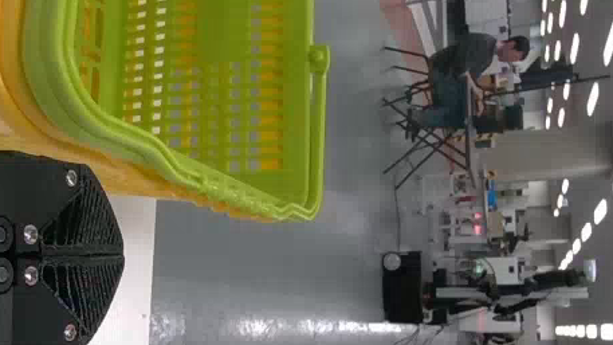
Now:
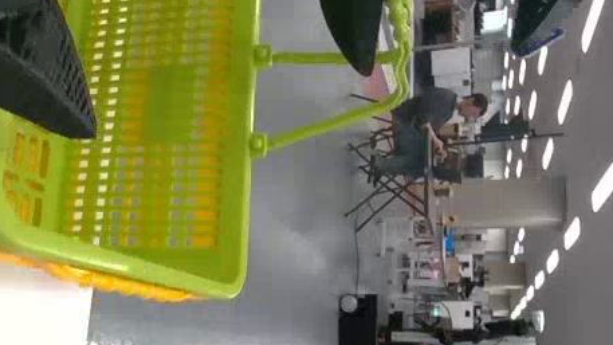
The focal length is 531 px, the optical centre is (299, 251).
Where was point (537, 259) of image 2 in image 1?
[583, 211]
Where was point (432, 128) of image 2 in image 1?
[471, 76]
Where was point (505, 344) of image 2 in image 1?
[555, 295]
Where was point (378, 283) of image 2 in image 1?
[420, 243]
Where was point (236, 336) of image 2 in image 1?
[283, 296]
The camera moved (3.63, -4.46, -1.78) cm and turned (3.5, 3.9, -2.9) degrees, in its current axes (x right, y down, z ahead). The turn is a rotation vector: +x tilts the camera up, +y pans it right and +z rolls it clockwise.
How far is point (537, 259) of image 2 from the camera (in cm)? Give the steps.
In image 1: (583, 211)
Lens distortion: small
With the camera's turn undone = (583, 211) rotated by (-3.5, -3.9, 2.9) degrees = (538, 257)
Disparity in y = 257 - 259 = -2 px, too small to triangulate
Depth by eye ~ 817.0 cm
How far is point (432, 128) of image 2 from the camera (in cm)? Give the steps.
In image 1: (471, 76)
Lens distortion: small
With the camera's turn undone = (471, 76) rotated by (-3.5, -3.9, 2.9) degrees = (437, 122)
Disparity in y = 122 - 128 = -6 px, too small to triangulate
Depth by eye ~ 464.3 cm
